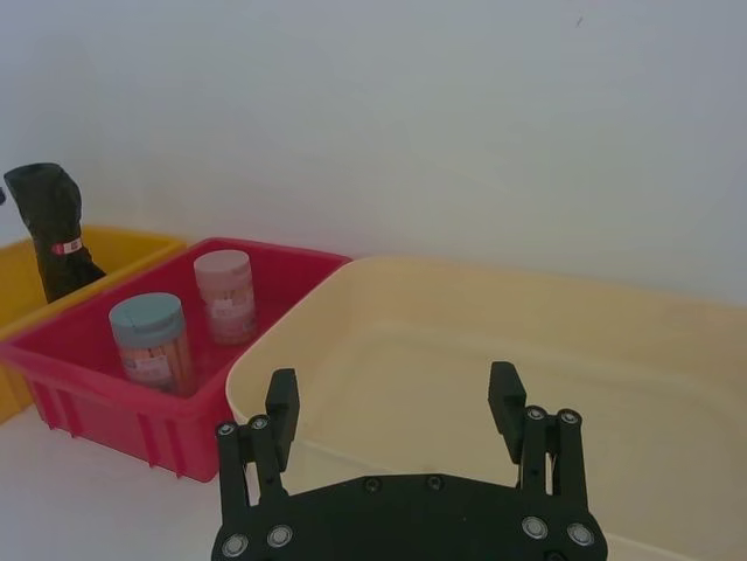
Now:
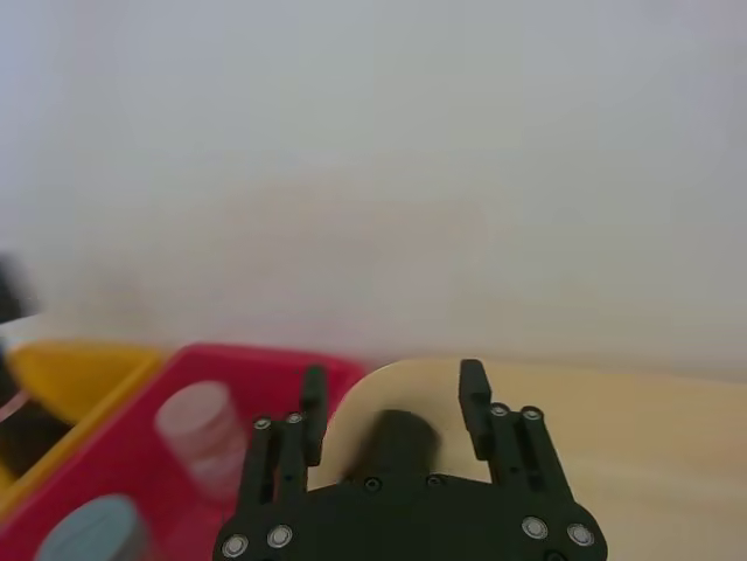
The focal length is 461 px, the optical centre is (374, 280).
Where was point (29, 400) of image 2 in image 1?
[85, 247]
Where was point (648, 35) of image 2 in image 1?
[576, 33]
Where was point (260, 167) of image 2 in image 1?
[304, 92]
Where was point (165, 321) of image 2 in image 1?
[195, 215]
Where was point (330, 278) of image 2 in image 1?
[339, 187]
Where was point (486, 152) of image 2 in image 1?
[466, 99]
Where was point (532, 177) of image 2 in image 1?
[495, 121]
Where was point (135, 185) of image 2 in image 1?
[203, 95]
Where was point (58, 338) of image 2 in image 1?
[96, 224]
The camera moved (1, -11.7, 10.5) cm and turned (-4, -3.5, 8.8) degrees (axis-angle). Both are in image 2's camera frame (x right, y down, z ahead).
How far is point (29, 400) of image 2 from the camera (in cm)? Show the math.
Same point in image 1: (85, 247)
Lens distortion: small
With the camera's turn undone = (85, 247) rotated by (4, 3.5, -8.8) degrees = (118, 258)
Shift in y = 258 - 400 = -142 px
Pixels from centre = 258 - 280 = -22 px
Depth = (focal length * move down - pixels from centre * move ahead) / shift = (461 * (-11.7) - (-22) * 10.5) / (-142) = (-5393.7 - (-231)) / (-142) = -5162.7 / (-142) = 36.4 cm
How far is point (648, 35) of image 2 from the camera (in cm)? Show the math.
Same point in image 1: (576, 33)
Lens distortion: small
With the camera's turn undone = (576, 33) rotated by (4, 3.5, -8.8) degrees = (574, -51)
Shift in y = -51 - 35 = -86 px
Pixels from centre = -51 - 280 = -331 px
Depth = (focal length * move down - pixels from centre * move ahead) / shift = (461 * (-11.7) - (-331) * 10.5) / (-86) = (-5393.7 - (-3475.5)) / (-86) = -1918.2 / (-86) = 22.3 cm
